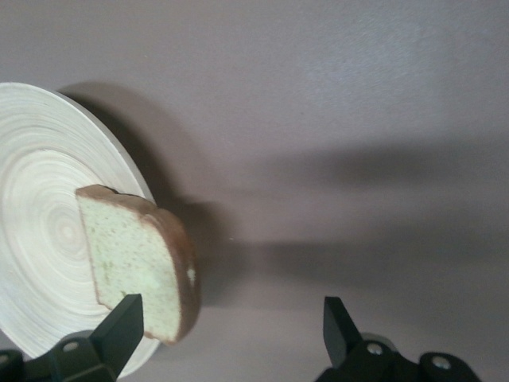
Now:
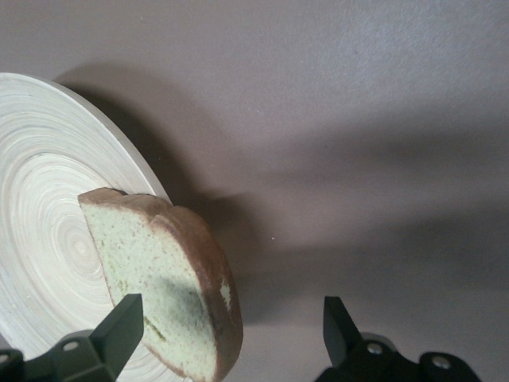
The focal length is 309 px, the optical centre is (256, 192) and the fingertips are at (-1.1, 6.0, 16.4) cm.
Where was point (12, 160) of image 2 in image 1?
[14, 151]
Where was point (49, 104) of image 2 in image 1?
[61, 114]
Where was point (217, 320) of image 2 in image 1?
[183, 293]
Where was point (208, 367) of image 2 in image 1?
[173, 328]
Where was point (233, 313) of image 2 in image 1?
[195, 289]
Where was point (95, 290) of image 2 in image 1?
[75, 269]
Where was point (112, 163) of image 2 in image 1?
[108, 166]
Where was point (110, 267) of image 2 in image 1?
[97, 250]
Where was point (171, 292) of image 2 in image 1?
[150, 272]
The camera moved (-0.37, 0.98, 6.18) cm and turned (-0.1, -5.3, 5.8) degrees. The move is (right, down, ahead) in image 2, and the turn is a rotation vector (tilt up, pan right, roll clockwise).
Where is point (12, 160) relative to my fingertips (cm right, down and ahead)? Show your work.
Same point in image 1: (14, 151)
Lens distortion: small
Corrected for the turn = (14, 151) rotated by (0.1, 5.3, -5.8) degrees = (54, 175)
Disparity in x = 54 - 12 = 42 px
Pixels from centre = 54 - 256 = -202 px
Depth = (focal length × move right - pixels from centre × move ahead) / disparity = (309 × (-0.37) - (-202) × 6.18) / 42 = (-114.33 - (-1248.36)) / 42 = 1134.03 / 42 = 27.0 cm
Right of the camera ≈ -21.6 cm
Down from the camera ≈ -2.8 cm
Offset = (right, down, depth) - fingertips = (-21.6, -2.8, 27.0) - (-1.1, 6.0, 16.4) = (-20.5, -8.8, 10.6) cm
Is that point where the fingertips would close? no
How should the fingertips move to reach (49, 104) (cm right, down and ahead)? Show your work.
Same point in image 1: (61, 114)
Lens distortion: small
Corrected for the turn = (61, 114) rotated by (0.1, 5.3, -5.8) degrees = (92, 135)
Disparity in x = 92 - 49 = 43 px
Pixels from centre = 92 - 256 = -164 px
Depth = (focal length × move right - pixels from centre × move ahead) / disparity = (309 × (-0.37) - (-164) × 6.18) / 43 = (-114.33 - (-1013.52)) / 43 = 899.19 / 43 = 20.9 cm
Right of the camera ≈ -14.2 cm
Down from the camera ≈ -6.0 cm
Offset = (right, down, depth) - fingertips = (-14.2, -6.0, 20.9) - (-1.1, 6.0, 16.4) = (-13.1, -12.0, 4.5) cm
Is that point where the fingertips would close? no
